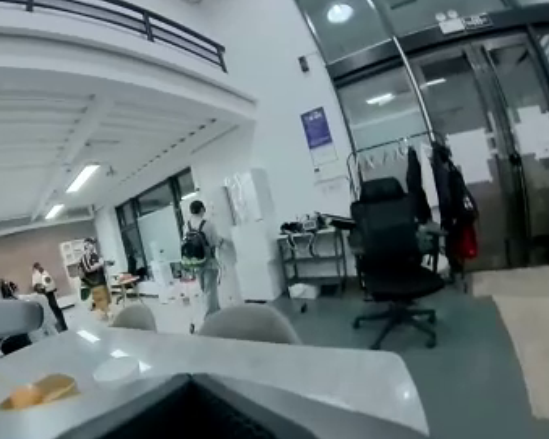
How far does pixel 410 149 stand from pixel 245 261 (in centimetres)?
217.4

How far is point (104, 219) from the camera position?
13.384ft

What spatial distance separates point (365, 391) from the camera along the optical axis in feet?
1.08

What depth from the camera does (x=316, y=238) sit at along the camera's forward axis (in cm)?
292.9

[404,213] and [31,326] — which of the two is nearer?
[31,326]

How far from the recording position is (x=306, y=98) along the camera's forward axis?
3004 mm

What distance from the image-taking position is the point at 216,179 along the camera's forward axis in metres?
3.71

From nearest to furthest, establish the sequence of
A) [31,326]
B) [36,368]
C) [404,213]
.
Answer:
[31,326] < [36,368] < [404,213]

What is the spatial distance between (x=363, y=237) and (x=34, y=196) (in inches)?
204.44

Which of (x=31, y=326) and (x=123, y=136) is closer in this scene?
(x=31, y=326)

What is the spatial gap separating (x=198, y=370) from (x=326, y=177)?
9.175 ft

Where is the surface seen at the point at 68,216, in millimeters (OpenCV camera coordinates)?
(-4025, -200, 3727)

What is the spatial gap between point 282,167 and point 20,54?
9.474ft

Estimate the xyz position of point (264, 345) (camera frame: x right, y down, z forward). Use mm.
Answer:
(-10, 283, 513)

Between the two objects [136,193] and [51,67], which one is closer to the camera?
[51,67]

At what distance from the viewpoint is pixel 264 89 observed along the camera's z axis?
3.22 metres

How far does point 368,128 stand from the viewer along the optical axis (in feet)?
9.68

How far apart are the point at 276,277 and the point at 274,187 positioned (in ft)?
3.87

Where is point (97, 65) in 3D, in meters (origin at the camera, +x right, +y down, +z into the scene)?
(-1.229, -1.255, 1.411)

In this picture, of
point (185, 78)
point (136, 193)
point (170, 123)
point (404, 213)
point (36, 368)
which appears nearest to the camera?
point (36, 368)

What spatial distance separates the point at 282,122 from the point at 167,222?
2.71 metres

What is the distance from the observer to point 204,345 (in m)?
0.53

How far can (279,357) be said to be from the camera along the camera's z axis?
0.46 meters
